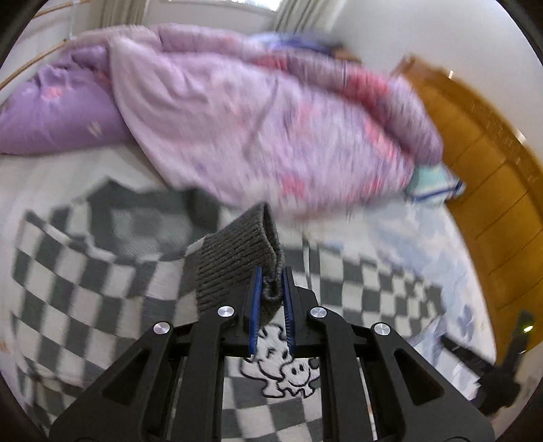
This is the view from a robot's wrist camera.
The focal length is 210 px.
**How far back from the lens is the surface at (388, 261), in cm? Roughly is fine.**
42 cm.

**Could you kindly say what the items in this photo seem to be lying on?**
A bed

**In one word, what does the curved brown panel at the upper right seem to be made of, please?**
Wood

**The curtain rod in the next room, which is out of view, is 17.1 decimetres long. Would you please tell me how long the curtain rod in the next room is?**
The curtain rod is 17.1 decimetres long.

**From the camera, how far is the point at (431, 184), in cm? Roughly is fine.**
65 cm.

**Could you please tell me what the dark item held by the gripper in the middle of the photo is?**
A piece of dark cloth

